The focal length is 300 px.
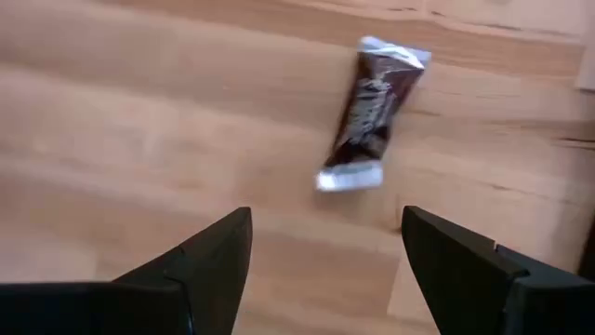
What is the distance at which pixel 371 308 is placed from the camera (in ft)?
0.543

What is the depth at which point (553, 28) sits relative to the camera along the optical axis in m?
0.142

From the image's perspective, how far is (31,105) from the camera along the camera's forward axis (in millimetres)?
170

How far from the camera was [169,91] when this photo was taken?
16.2cm

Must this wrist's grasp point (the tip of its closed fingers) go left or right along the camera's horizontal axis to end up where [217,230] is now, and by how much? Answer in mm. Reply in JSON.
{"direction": "left", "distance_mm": 35}

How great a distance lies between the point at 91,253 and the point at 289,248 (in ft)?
0.388

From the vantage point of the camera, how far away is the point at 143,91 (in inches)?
6.42

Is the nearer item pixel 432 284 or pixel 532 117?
pixel 432 284

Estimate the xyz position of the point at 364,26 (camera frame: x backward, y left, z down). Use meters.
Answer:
(-0.150, -0.030, -0.070)

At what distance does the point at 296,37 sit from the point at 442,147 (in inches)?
3.66

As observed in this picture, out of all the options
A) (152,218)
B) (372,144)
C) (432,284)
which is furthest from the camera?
(152,218)

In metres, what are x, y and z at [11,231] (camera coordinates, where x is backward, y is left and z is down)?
(-0.179, 0.175, 0.038)

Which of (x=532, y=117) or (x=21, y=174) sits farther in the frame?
(x=21, y=174)

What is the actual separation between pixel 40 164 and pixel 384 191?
19.6 cm

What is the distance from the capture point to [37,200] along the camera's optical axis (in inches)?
6.91

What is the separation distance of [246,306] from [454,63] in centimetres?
17.1

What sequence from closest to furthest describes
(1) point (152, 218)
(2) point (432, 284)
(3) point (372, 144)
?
(2) point (432, 284), (3) point (372, 144), (1) point (152, 218)

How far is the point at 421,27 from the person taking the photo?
14.8 centimetres

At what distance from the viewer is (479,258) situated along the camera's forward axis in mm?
67

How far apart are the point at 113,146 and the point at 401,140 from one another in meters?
0.157

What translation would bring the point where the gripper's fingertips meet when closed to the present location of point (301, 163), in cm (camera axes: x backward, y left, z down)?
(-5.1, 1.2, -2.1)

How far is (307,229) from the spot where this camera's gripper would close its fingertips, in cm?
5.7

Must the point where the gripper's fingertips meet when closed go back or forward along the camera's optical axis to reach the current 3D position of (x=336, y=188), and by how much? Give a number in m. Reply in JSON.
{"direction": "forward", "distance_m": 0.042}

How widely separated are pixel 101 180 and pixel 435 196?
18.5 centimetres

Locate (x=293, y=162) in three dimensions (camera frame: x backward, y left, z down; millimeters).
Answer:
(-160, 6, -3)

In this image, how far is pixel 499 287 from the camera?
61 millimetres
